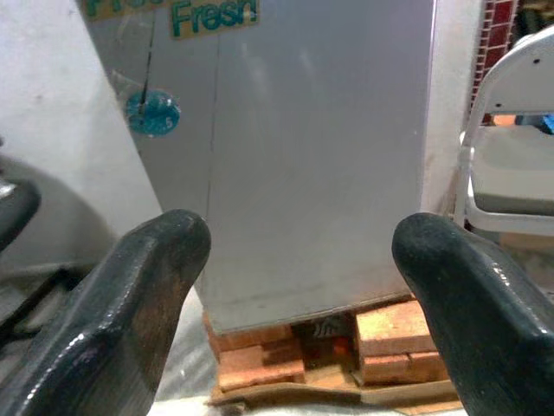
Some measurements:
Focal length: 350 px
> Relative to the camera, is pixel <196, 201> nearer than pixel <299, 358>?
Yes
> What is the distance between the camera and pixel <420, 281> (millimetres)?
It's about 88 mm away.
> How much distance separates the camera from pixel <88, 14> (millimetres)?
415 mm, roughly.
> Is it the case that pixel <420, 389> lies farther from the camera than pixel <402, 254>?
Yes
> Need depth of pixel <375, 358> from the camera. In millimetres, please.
Close to 795 mm.
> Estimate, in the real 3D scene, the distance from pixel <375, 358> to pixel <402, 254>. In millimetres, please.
Close to 795 mm.
